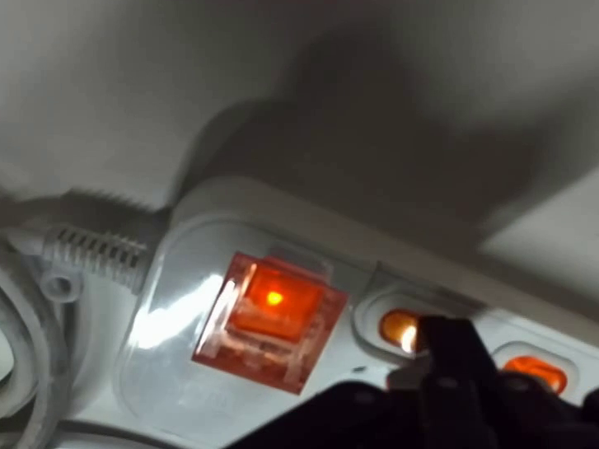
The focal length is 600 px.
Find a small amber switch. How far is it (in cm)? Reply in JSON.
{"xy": [397, 326], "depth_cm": 17.1}
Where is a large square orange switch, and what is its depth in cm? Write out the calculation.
Pixel: (276, 308)
Opposite edges: (215, 299), (324, 347)
Span in pixels = sqrt((324 - 215)^2 + (347 - 299)^2) = 119 px
True span ≈ 3.3 cm
Distance = focal length * true span / span in pixels = 600 * 3.3 / 119 = 16.6 cm
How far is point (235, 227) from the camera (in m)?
0.156
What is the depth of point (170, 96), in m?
0.176
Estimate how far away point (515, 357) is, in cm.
18.2
